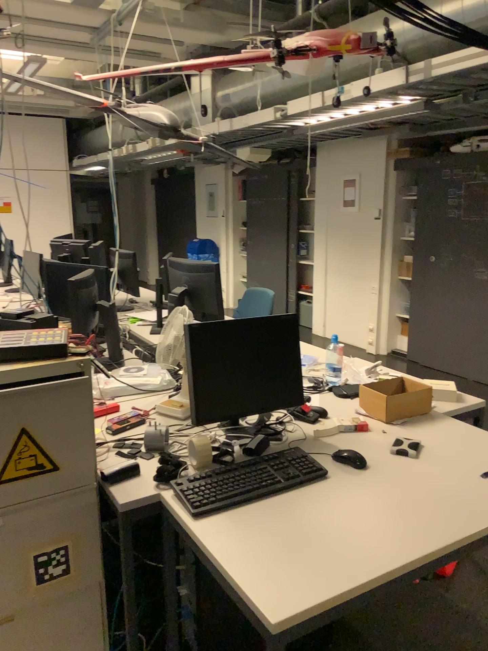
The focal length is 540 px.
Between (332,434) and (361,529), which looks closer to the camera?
(361,529)

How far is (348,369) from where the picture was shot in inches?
107

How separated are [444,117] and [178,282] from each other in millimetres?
2025

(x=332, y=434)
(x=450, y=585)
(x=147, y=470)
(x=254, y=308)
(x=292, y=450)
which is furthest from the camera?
(x=254, y=308)

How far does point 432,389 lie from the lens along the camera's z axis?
231cm

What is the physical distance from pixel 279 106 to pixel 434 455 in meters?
2.85

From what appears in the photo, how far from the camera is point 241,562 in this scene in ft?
4.11

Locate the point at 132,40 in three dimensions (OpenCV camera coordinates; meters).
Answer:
(-0.75, -1.88, 3.66)

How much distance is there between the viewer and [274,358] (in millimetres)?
1955

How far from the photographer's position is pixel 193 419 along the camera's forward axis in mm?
1894

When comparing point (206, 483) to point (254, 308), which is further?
point (254, 308)

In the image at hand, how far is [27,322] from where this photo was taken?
5.69ft

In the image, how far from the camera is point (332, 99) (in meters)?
3.22

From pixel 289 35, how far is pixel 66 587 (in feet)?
6.58

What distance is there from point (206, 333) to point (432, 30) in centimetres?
133

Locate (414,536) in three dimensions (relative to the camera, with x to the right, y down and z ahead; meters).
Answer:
(0.43, 0.54, 1.34)

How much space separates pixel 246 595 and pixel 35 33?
4055 millimetres

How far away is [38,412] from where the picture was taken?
1498 millimetres

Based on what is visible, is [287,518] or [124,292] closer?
[287,518]

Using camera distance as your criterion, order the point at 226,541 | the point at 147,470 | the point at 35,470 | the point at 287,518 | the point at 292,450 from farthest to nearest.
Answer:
the point at 292,450, the point at 147,470, the point at 35,470, the point at 287,518, the point at 226,541

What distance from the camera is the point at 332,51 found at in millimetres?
1872

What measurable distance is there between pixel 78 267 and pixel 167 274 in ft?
1.87

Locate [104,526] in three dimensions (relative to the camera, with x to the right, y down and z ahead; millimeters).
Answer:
(-433, 649, 1685)
